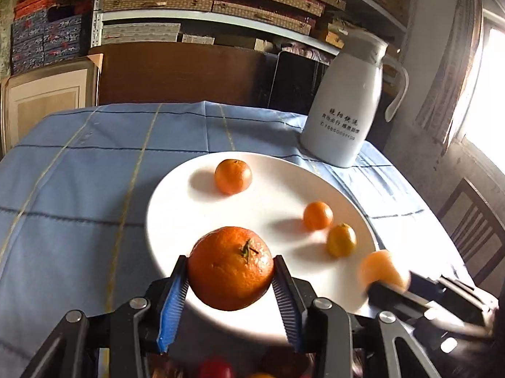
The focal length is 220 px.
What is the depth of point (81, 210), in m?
0.225
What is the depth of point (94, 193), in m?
0.250
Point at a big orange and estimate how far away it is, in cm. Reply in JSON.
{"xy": [229, 268], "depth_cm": 9.6}
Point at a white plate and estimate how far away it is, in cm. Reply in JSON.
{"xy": [187, 207], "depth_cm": 24.9}
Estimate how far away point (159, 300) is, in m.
0.079
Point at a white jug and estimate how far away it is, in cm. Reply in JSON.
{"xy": [344, 106], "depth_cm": 35.7}
